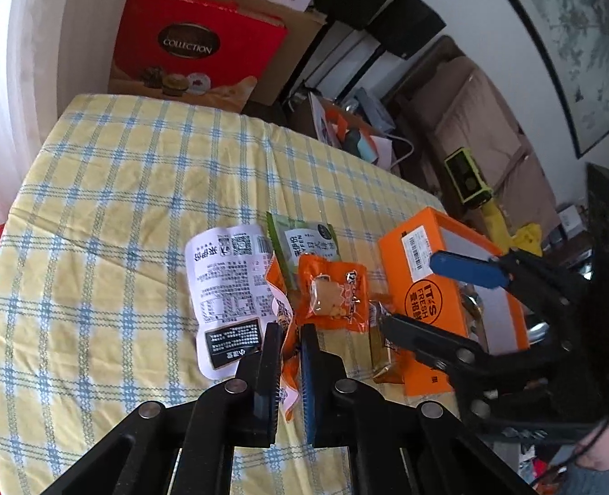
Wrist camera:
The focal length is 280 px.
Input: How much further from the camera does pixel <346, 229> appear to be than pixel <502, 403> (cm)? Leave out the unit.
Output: 21.4
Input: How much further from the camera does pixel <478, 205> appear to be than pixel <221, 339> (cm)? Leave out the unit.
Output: 47.1
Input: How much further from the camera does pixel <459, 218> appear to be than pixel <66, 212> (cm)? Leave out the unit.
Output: 46.9
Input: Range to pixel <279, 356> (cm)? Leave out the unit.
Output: 9.7
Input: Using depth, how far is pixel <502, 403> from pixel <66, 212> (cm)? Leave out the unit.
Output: 27.9
